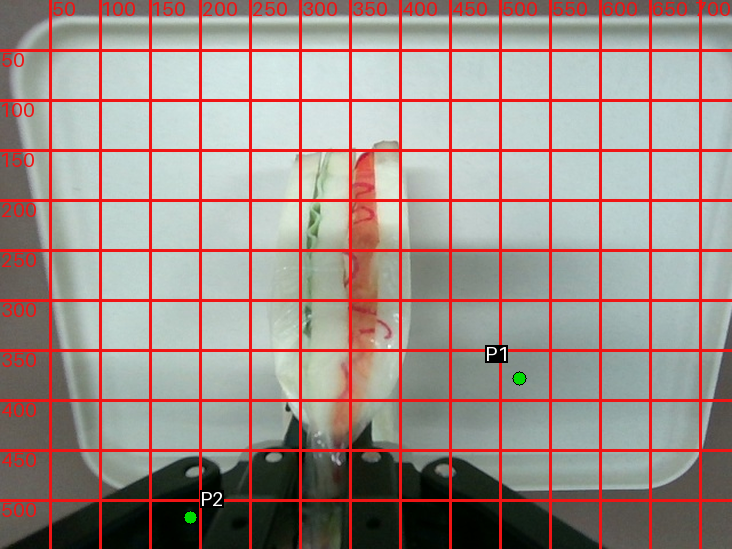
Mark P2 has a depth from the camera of 10.3 centimetres.
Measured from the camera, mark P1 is 26.9 centimetres away.
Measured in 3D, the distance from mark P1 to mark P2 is 21.3 centimetres.
